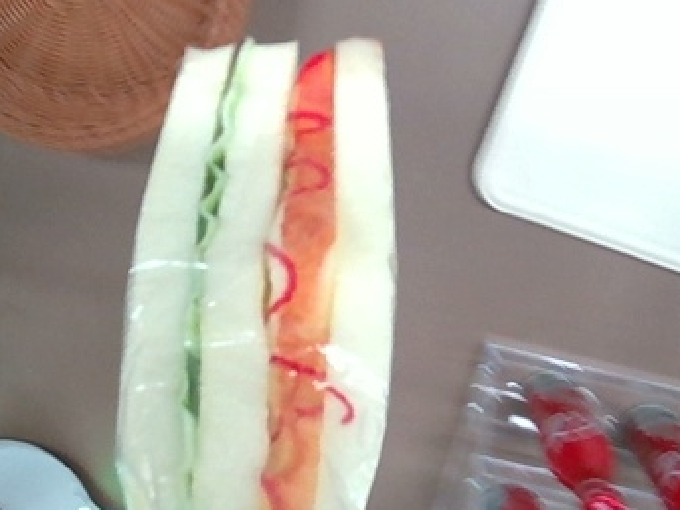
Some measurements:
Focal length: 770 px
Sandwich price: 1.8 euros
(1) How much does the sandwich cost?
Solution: 1.8 euros
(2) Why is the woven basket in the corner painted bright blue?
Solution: The woven basket isn't blue; it is reddish-brown.
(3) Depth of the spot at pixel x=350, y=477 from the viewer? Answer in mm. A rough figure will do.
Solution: That's 132 millimetres.
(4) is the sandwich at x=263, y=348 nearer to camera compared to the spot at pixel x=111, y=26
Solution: yes
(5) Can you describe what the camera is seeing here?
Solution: A wrapped sandwich with white bread, a green leafy layer and an orange-red filling is in the middle of the view, above a brownish-grey surface. Around it are part of a woven brown basket, a white flat object with a rounded corner, and a clear plastic container holding red items. Part of a pale rounded object also shows at the lower left.
